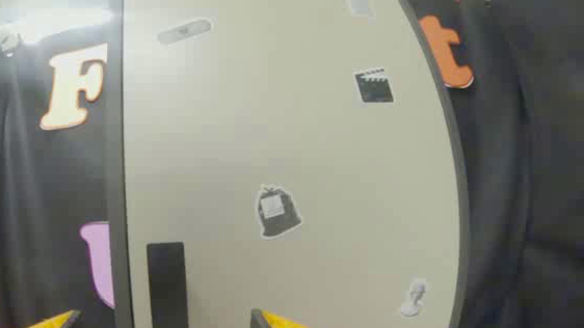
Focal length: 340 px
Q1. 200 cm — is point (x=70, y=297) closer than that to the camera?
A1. yes

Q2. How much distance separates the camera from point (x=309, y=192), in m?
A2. Maybe 0.307 m.

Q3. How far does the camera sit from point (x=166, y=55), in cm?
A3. It's 30.4 cm away.

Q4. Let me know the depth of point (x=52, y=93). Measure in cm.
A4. Around 87.7 cm.

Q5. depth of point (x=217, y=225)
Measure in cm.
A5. Estimated at 27.9 cm.

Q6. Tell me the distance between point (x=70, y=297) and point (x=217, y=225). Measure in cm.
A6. approx 77.9 cm

